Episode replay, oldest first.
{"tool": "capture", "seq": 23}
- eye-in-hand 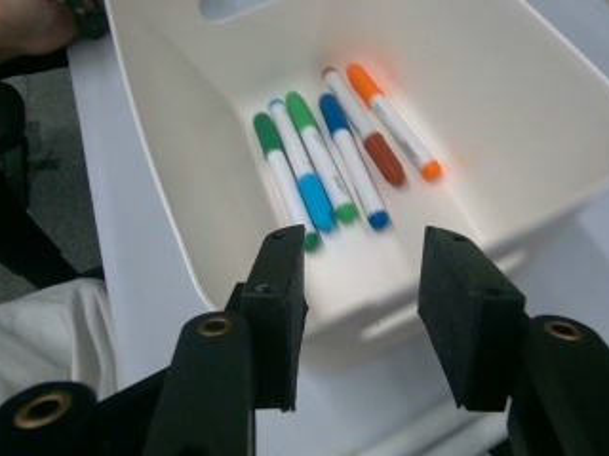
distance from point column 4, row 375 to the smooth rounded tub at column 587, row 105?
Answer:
16.9 in
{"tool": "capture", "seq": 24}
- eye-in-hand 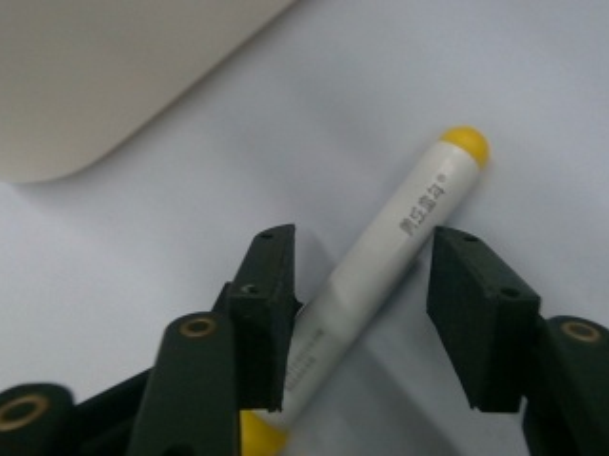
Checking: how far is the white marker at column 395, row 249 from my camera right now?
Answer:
3.9 in
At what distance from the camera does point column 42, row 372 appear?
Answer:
4.4 in
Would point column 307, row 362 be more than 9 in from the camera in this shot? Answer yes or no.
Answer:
No
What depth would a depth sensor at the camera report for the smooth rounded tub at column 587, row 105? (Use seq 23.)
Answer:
6.7 in
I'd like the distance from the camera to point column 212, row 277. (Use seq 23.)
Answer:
6.4 in
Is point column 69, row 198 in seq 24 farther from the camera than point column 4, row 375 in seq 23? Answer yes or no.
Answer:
No
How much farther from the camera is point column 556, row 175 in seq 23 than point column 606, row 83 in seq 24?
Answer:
3.4 in
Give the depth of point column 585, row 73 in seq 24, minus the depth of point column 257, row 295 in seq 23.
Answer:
1.9 in
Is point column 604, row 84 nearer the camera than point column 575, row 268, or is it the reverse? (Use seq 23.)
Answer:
Point column 604, row 84
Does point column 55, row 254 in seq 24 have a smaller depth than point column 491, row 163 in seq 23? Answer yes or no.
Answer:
Yes
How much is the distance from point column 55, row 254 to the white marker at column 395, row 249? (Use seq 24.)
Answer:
3.8 in
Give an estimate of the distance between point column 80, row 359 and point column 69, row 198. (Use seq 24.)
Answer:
1.9 in
